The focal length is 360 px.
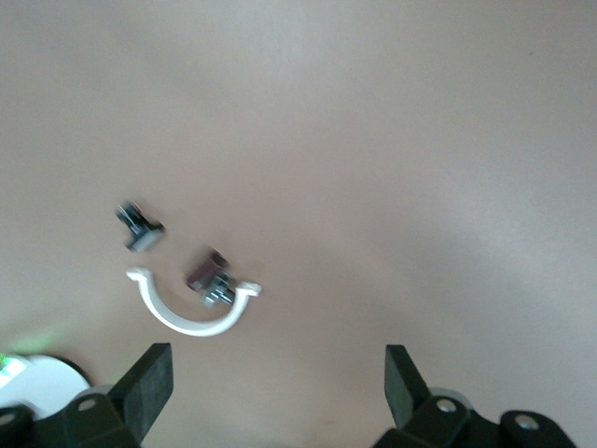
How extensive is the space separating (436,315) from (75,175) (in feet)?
1.866

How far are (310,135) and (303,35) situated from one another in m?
0.121

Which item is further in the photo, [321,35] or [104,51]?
[104,51]

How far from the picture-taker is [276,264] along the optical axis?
53.1cm

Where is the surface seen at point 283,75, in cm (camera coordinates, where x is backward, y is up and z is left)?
(-45.6, 19.3, 2.3)

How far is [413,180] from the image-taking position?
474 millimetres

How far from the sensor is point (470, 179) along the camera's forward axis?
1.528ft

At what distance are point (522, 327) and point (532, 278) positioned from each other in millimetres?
76

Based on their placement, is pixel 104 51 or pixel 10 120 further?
pixel 10 120

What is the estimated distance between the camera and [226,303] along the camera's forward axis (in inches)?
22.02

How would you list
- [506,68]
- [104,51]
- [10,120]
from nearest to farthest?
1. [506,68]
2. [104,51]
3. [10,120]

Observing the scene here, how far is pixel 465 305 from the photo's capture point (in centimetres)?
51.5

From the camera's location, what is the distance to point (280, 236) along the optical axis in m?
0.518

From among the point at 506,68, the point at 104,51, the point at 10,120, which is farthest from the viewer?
the point at 10,120

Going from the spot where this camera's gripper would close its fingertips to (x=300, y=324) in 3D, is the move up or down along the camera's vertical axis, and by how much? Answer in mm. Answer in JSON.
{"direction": "down", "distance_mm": 86}

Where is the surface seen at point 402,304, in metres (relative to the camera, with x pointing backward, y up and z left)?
(-0.526, -0.112, -0.147)

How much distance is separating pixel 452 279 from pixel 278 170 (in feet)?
0.942

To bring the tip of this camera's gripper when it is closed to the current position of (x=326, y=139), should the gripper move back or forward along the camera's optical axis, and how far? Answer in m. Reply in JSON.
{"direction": "forward", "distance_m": 0.308}

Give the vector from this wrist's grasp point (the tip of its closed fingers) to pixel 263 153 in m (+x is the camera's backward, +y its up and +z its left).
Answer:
(-0.323, 0.162, 0.041)

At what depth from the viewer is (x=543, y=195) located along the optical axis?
1.511 feet

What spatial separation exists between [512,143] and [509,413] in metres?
0.431

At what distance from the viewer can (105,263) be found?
1.855 feet

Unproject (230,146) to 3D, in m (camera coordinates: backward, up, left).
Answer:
(-0.490, 0.111, 0.096)

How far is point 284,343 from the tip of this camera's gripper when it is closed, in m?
0.421

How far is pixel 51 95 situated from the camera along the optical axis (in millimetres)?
498

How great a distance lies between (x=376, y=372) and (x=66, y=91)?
0.611 meters

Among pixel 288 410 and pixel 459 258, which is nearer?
pixel 459 258
